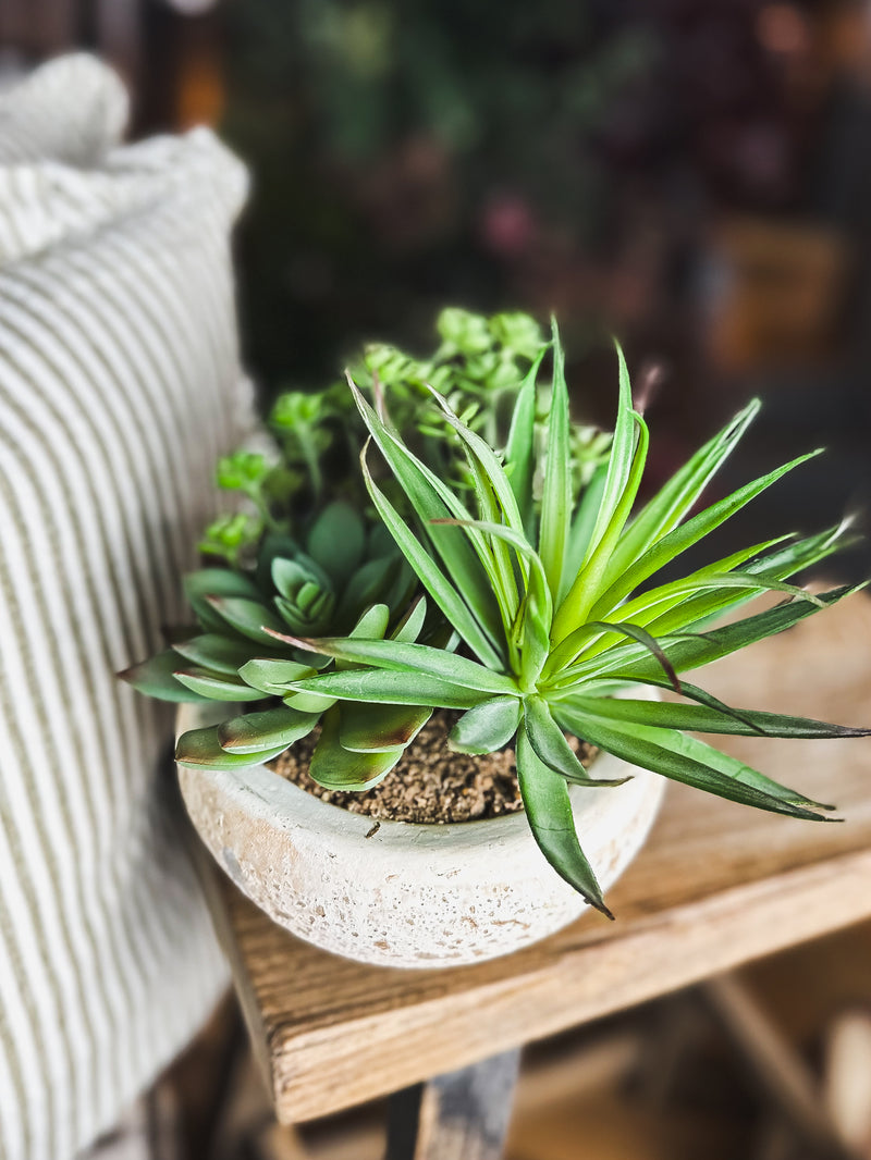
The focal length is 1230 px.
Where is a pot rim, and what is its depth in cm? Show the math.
Location: (389, 825)
Endpoints: (191, 769), (650, 773)
Apparent span = sqrt((650 - 191)**2 + (773 - 769)**2) = 459 px
Physical span ~ 14.5 cm
Distance from the camera = focal length * physical span / apparent span = 1230 * 14.5 / 459 = 38.9 cm
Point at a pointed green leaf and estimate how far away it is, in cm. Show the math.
Location: (555, 477)
Endpoints: (553, 597), (555, 321)
Apparent span = sqrt((555 - 553)**2 + (597 - 321)**2) = 276 px
Physical span ~ 8.7 cm
Distance from the camera = focal length * physical span / apparent span = 1230 * 8.7 / 276 = 38.8 cm
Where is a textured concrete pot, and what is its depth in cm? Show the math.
Location: (405, 864)
Endpoints: (204, 840), (614, 878)
Apparent span = sqrt((614 - 204)**2 + (878 - 840)**2) = 412 px
Physical span ~ 12.8 cm
Distance from the camera = focal length * physical span / apparent span = 1230 * 12.8 / 412 = 38.2 cm
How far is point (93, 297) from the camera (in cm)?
47.5
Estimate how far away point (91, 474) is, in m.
0.45
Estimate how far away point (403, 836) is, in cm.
38.1
